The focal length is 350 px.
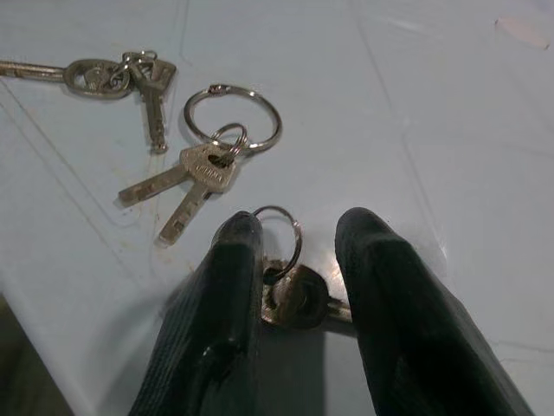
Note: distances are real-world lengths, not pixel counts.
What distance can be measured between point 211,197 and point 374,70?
0.131m

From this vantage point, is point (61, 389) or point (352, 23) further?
point (352, 23)

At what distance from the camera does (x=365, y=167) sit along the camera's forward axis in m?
0.150

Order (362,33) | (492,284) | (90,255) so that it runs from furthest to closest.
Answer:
(362,33) > (492,284) > (90,255)

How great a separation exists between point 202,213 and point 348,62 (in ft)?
0.428

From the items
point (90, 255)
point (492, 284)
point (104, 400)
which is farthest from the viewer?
point (492, 284)

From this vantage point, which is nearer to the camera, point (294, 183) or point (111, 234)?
point (111, 234)

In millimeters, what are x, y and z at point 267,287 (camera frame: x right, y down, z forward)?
(-3, 25, 103)

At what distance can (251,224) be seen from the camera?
10.3 centimetres

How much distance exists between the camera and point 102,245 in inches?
4.12

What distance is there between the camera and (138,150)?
128mm

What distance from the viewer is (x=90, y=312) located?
93 mm

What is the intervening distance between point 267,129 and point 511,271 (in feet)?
0.367

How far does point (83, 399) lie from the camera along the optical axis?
0.082 m

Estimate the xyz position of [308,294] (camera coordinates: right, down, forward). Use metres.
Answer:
(0.009, 0.027, 0.104)

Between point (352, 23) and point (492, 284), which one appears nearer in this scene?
point (492, 284)

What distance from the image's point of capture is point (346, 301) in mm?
108

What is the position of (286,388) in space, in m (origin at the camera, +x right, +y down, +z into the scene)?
(0.002, 0.049, 0.093)

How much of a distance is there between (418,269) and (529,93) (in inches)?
9.16

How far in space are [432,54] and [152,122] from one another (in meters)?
0.189

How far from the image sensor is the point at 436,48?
0.238m

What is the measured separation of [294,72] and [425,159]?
76mm

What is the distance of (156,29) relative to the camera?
0.548 feet
